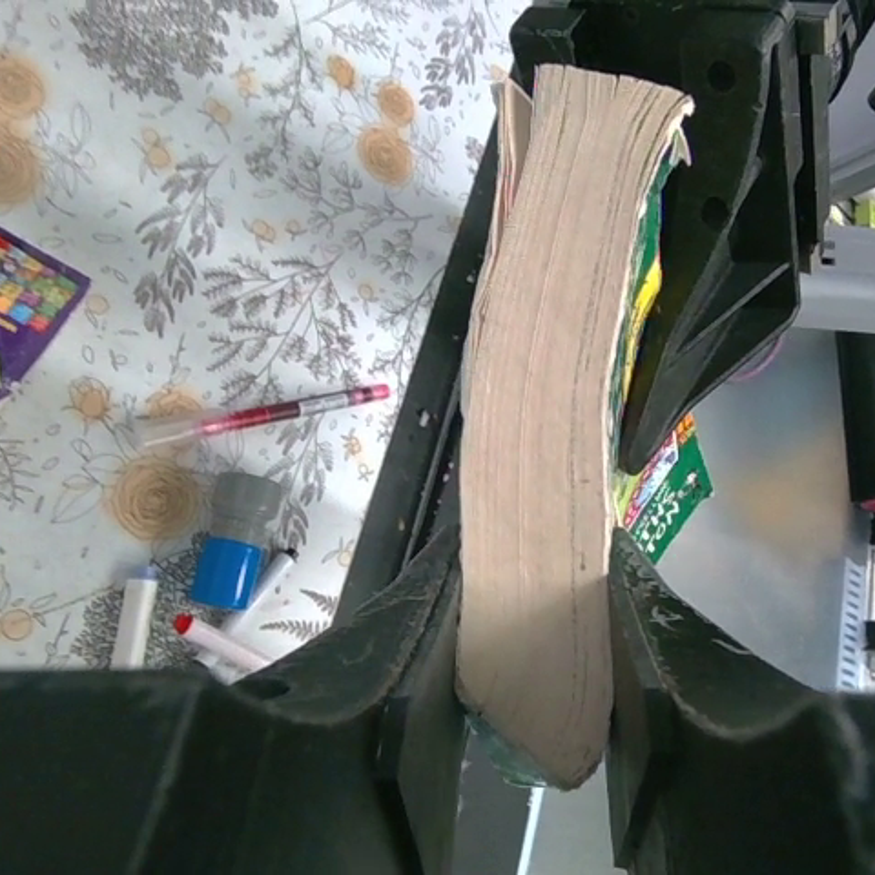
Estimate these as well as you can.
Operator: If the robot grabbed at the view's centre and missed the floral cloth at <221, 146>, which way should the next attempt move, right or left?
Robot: Left
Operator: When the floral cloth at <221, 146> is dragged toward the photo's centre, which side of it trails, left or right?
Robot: Left
